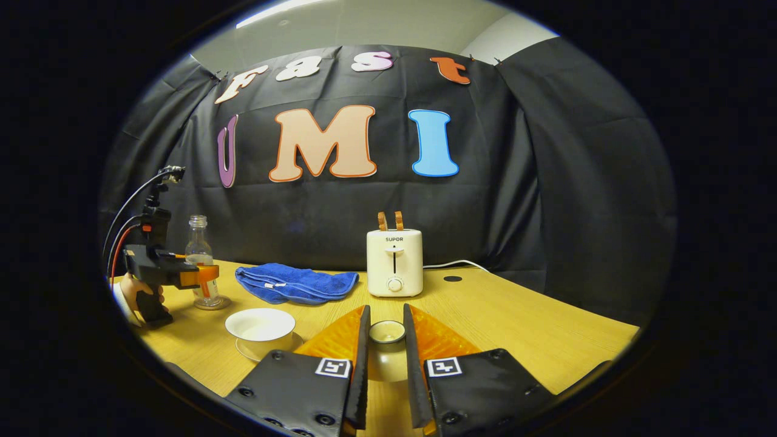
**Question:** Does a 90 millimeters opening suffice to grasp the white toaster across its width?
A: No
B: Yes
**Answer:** A

